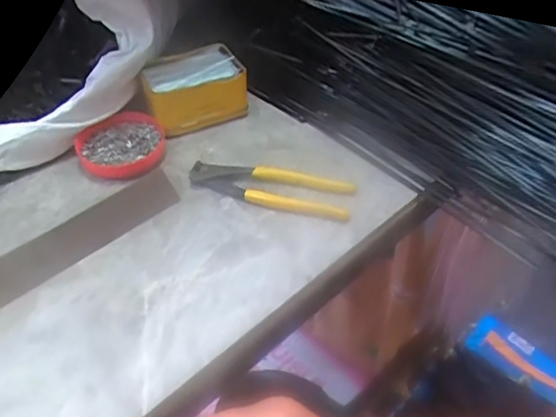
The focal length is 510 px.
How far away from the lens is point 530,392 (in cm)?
118.6

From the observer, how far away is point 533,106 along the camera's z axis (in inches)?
20.48

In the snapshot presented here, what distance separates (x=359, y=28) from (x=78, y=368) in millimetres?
475

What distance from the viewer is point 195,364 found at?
39.2 cm

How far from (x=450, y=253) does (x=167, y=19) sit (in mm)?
635

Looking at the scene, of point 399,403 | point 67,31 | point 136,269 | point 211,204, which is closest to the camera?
point 136,269

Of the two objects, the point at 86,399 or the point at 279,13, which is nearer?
the point at 86,399

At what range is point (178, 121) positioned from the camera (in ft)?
1.880

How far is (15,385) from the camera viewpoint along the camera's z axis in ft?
1.235

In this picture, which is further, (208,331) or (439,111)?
(439,111)

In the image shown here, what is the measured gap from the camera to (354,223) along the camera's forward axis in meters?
0.490

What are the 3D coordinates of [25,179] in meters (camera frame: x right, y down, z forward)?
(-0.272, -0.032, 0.544)

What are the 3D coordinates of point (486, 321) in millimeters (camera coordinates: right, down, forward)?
(501, 272, 1215)

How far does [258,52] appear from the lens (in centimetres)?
62.5

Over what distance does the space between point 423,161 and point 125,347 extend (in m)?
0.336

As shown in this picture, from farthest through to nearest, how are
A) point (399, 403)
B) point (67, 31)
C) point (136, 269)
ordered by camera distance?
1. point (399, 403)
2. point (67, 31)
3. point (136, 269)

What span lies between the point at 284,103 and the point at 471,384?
0.912 meters

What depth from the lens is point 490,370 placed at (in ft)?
3.946

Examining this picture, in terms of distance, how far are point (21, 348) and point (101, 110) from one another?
0.268 meters

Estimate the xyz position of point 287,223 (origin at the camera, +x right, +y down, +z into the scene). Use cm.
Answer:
(0.9, 1.5, 48.4)

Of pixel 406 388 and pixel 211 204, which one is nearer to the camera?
pixel 211 204

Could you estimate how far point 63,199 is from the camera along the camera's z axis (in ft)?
1.696

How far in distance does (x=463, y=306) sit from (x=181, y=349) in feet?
2.820
